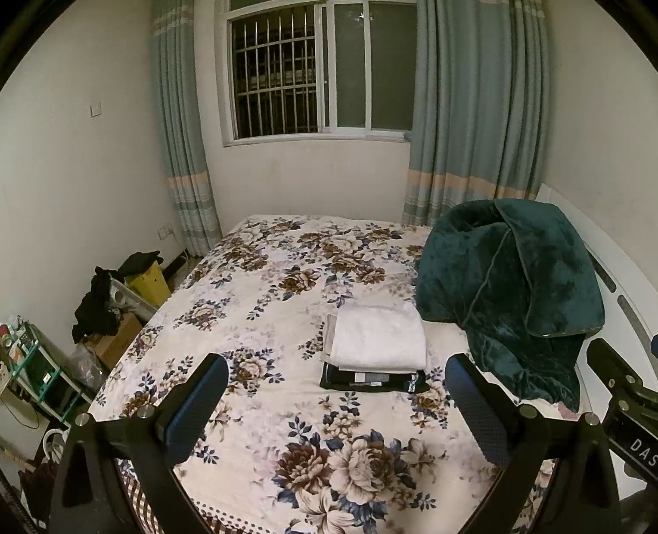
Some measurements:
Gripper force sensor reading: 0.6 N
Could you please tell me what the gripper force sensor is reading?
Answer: The gripper force sensor is reading 0.6 N.
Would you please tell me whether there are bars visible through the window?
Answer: Yes, there are bars visible through the left side of the window.
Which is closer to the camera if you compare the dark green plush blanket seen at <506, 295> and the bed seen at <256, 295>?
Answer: The dark green plush blanket is nearer.
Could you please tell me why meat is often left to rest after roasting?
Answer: Resting roasted meat helps it keep more of its juices when it is sliced.
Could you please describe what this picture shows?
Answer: The picture shows a bedroom with a flower-patterned bed holding folded fabric items and a bunched-up dark teal plush item, with a curtained window behind it and black gripper parts in the foreground.
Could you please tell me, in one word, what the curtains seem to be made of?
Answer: Fabric
